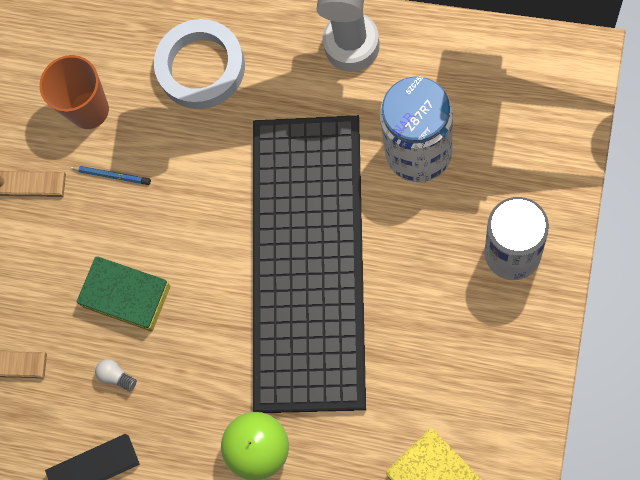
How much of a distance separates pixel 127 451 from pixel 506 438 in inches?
17.01

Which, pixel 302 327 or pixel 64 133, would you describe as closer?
pixel 302 327

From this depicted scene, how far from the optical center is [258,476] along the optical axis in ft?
4.535

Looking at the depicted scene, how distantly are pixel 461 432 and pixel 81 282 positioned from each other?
488 millimetres

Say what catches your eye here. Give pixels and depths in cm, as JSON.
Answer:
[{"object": "can", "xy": [515, 238], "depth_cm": 135.1}, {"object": "keyboard", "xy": [308, 266], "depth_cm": 147.5}]

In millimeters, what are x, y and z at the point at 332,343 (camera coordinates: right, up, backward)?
(14, -120, -1447)

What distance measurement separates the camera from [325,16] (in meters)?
1.417

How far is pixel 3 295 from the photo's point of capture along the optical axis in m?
1.521

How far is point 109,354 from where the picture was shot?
148.8cm

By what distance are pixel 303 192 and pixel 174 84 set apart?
0.214m

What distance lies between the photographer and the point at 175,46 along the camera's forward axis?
1568 mm

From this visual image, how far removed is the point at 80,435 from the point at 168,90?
16.96 inches

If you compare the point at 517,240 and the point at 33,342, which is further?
the point at 33,342

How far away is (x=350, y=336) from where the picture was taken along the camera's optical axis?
1.450m

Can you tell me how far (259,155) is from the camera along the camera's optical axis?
1.521m

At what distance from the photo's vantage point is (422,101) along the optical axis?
137.7 centimetres

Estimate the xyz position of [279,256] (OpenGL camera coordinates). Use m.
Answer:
(-0.048, -0.020, -1.482)
